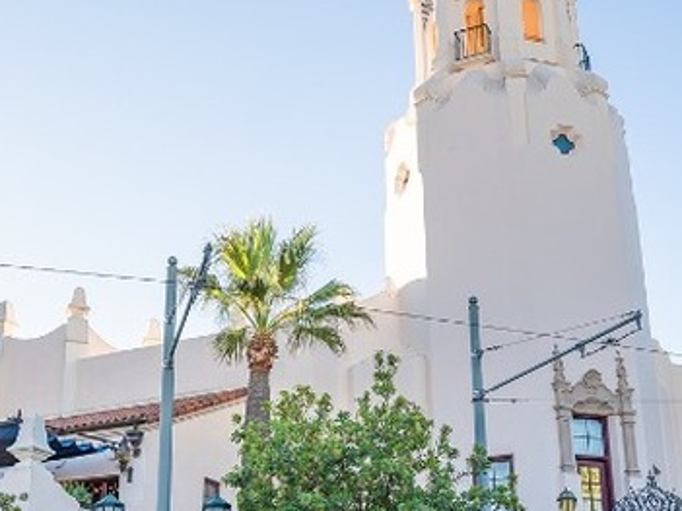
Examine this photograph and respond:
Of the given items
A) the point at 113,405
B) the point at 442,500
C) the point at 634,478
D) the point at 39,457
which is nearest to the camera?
the point at 442,500

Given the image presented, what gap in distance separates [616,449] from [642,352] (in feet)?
9.57

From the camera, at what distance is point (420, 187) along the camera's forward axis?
32.6m

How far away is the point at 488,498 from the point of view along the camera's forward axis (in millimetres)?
18042

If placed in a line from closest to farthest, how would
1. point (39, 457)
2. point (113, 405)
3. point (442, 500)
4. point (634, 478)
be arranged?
point (442, 500)
point (39, 457)
point (634, 478)
point (113, 405)

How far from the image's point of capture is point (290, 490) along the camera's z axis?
17.5 m

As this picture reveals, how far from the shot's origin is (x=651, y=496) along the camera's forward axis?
2466 centimetres

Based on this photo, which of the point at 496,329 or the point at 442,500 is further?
the point at 496,329

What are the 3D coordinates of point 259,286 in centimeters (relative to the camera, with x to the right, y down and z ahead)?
(-176, 67, 2455)

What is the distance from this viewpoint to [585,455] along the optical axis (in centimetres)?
2910

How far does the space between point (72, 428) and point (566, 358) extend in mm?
12433

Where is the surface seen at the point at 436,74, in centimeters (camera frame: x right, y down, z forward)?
(276, -529, 3441)

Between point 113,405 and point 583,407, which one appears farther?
point 113,405

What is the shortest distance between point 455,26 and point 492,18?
1.13m

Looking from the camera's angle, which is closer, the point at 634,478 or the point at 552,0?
the point at 634,478

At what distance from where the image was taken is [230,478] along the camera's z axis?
18163 millimetres

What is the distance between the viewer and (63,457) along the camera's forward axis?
1028 inches

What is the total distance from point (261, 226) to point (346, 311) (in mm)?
2705

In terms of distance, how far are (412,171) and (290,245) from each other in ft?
29.6

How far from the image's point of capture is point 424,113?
33586mm

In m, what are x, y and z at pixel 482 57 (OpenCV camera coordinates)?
(4.08, -5.73, 34.13)

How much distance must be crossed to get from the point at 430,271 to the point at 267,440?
13881mm

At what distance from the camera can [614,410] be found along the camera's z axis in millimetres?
29206
